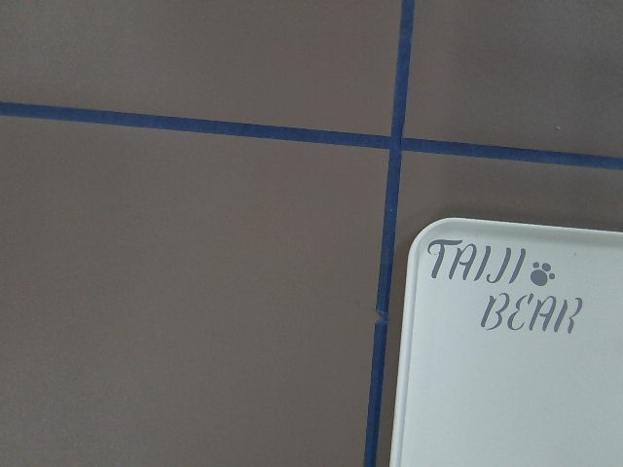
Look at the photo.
Q1. How much distance separates the camera from the surface at (458, 416)? Use a full sentence.
A1. In this image, the depth of the surface at (458, 416) is roughly 35.9 cm.

Q2. How much distance separates the camera from the surface at (32, 197)? Use a full sentence.
A2. In this image, the depth of the surface at (32, 197) is roughly 34.2 cm.

Q3. How much distance separates the camera from the surface at (500, 219)? Use a full sentence.
A3. In this image, the depth of the surface at (500, 219) is roughly 35.9 cm.

Q4. How much distance separates the camera from the surface at (290, 379)? Use a full sentence.
A4. In this image, the depth of the surface at (290, 379) is roughly 35.6 cm.

Q5. How much distance separates the camera from the surface at (309, 332)? Use a full sentence.
A5. In this image, the depth of the surface at (309, 332) is roughly 35.5 cm.

Q6. How much distance separates the camera from the surface at (403, 406)? Use a full sentence.
A6. In this image, the depth of the surface at (403, 406) is roughly 35.5 cm.

Q7. What's the camera depth reading for the surface at (115, 107)? Use a full sentence.
A7. In this image, the depth of the surface at (115, 107) is roughly 34.2 cm.

